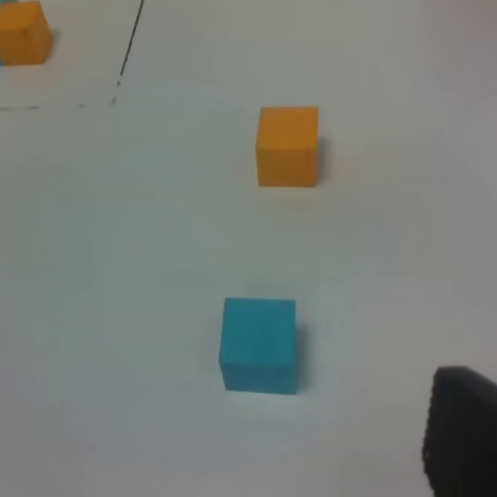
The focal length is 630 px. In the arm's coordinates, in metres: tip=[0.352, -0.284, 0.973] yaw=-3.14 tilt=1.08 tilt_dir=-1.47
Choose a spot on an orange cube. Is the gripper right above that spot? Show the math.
Orange cube: pixel (288, 145)
Spot straight below the gripper: below the image
Error right in the image ~ 0.048 m
Error up in the image ~ 0.275 m
Image right, in the arm's axes = (cos(yaw), sin(yaw)) = (cos(-3.14), sin(-3.14)) = (-1.000, -0.002)
Image up, in the arm's axes = (-sin(yaw), cos(yaw)) = (0.002, -1.000)
Move = error right * image right + error up * image up = 0.048 * (-1.000, -0.002) + 0.275 * (0.002, -1.000) = (-0.047, -0.275) m
New position = tip + move = (0.352, -0.284) + (-0.047, -0.275) = (0.305, -0.559) m
Distance to move = sqrt((-0.047)**2 + (-0.275)**2) = 0.279 m
Lined up (within 0.02 m)? 0.279 >= 0.02, so no
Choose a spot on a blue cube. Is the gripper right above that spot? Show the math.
Blue cube: pixel (259, 344)
Spot straight below the gripper: below the image
Error right in the image ~ 0.013 m
Error up in the image ~ 0.128 m
Image right, in the arm's axes = (cos(yaw), sin(yaw)) = (cos(-3.14), sin(-3.14)) = (-1.000, -0.002)
Image up, in the arm's axes = (-sin(yaw), cos(yaw)) = (0.002, -1.000)
Move = error right * image right + error up * image up = 0.013 * (-1.000, -0.002) + 0.128 * (0.002, -1.000) = (-0.013, -0.128) m
New position = tip + move = (0.352, -0.284) + (-0.013, -0.128) = (0.339, -0.412) m
Distance to move = sqrt((-0.013)**2 + (-0.128)**2) = 0.129 m
Lined up (within 0.02 m)? 0.129 >= 0.02, so no
